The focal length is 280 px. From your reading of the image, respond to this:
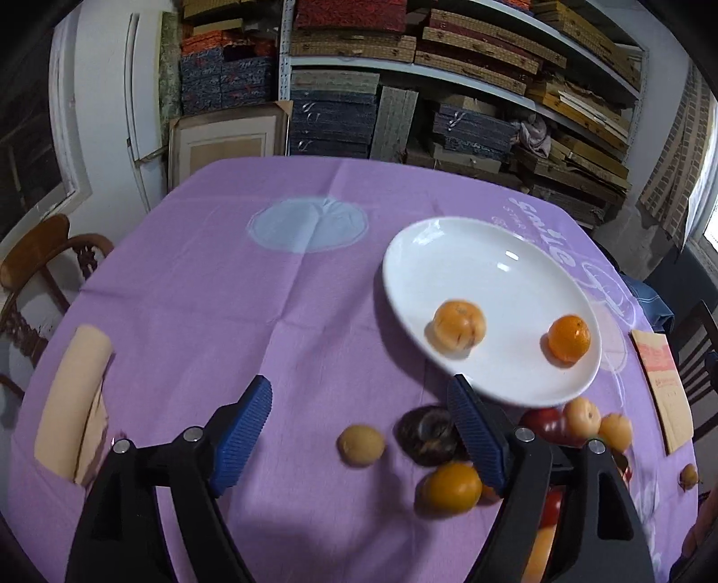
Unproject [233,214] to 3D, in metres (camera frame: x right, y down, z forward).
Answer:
(-0.190, -0.137, 0.365)

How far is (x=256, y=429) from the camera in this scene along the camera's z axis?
0.09m

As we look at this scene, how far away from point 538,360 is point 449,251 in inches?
6.46

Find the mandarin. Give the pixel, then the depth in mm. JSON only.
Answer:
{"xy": [569, 344], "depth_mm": 206}

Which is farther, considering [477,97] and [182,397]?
[477,97]

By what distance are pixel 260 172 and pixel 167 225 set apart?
224 mm

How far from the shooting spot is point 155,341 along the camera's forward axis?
8.14 inches

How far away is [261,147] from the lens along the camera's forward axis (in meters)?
1.03

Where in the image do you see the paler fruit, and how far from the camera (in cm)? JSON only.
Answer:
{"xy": [460, 327], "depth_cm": 20.2}

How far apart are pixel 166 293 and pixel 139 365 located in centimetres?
9.1

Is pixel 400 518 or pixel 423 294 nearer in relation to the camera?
pixel 400 518

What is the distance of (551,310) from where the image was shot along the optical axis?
27.9 centimetres

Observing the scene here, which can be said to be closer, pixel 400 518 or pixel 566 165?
pixel 400 518

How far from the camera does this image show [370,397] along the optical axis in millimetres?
201

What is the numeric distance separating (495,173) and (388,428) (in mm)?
1364

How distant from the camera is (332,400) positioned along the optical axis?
0.20 m

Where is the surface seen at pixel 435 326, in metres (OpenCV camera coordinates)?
(0.059, 0.016, 0.214)

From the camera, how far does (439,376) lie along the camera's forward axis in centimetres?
21.7

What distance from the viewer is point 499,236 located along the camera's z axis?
33.0 cm
